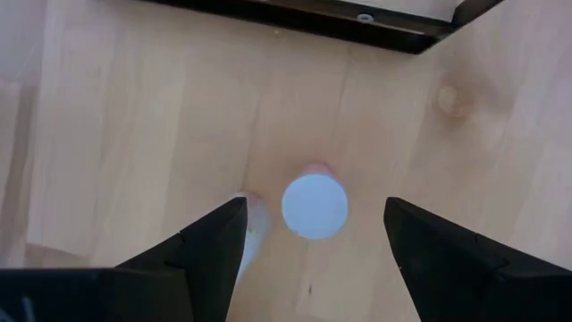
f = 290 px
(1) Estimate the distance from the camera to pixel 436,122. Answer in mm. Roughly is fine. Just the number.
Solution: 166
(2) distance from camera to pixel 402,195? Answer in mm. Roughly is fine. Just the number.
Solution: 173
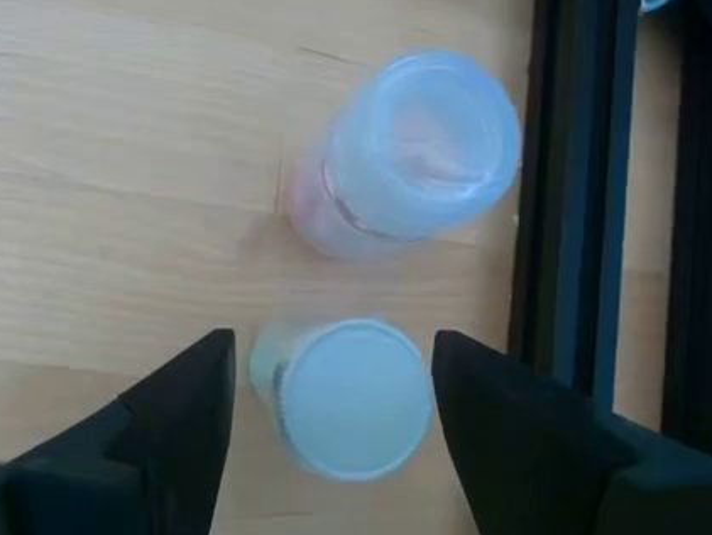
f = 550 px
(3) Estimate the distance from the camera to pixel 550,22. Answer in mm. Roughly is fine. Just the number.
Solution: 169
(4) distance from camera to pixel 538,520? Answer in mm. Roughly is fine. Just the number.
Solution: 75
